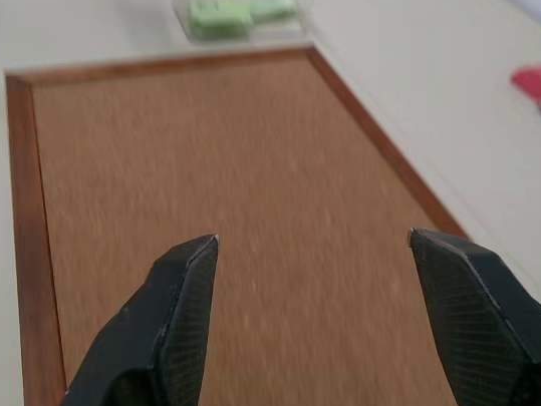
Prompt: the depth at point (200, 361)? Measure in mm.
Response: 81 mm

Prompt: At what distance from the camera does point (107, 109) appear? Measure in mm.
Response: 333 mm

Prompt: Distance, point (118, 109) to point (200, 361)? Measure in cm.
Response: 29.9 cm

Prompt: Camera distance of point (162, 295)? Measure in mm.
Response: 69 mm

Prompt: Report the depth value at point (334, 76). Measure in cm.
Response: 41.7 cm

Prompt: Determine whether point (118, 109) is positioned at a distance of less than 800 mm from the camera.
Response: Yep

